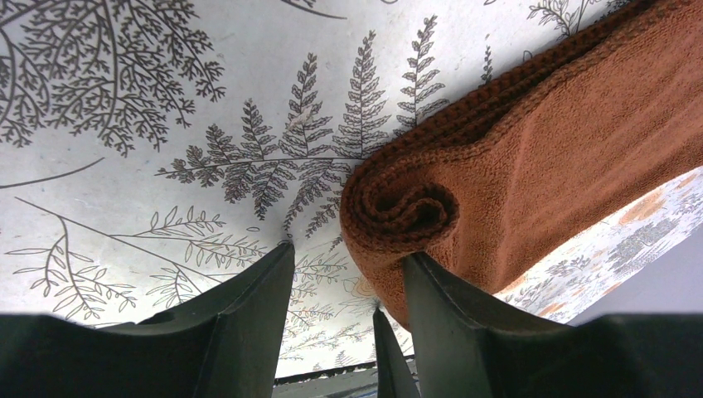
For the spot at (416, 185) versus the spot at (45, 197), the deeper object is the spot at (416, 185).
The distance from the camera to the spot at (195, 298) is 88 millimeters.
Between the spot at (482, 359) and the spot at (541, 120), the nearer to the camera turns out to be the spot at (482, 359).
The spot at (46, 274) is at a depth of 108 millimeters.
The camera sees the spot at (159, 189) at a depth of 104 millimeters.
